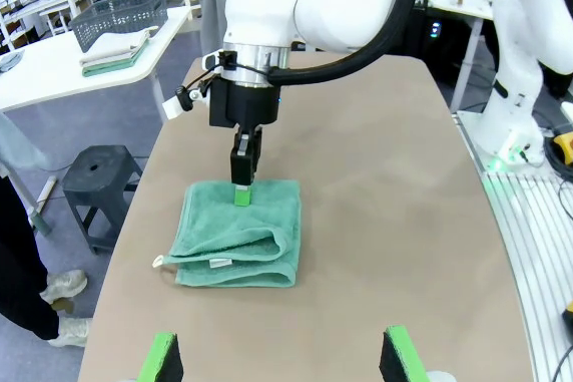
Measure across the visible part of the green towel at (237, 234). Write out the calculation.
Actual span ≈ 18.0 cm
Edge pixels: (177, 234), (300, 234)
Span in the image = 300 - 177 = 123 px
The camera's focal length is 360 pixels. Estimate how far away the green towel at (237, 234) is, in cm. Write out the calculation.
Depth = focal length × actual span / span in the image = 360 × 18.0 / 123 = 52.7 cm
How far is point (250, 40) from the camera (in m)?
0.38
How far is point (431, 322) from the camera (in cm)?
43.1
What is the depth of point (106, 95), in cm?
246.4
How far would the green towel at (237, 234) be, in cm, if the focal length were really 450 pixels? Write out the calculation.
Depth = focal length × actual span / span in the image = 450 × 18.0 / 123 = 65.9 cm
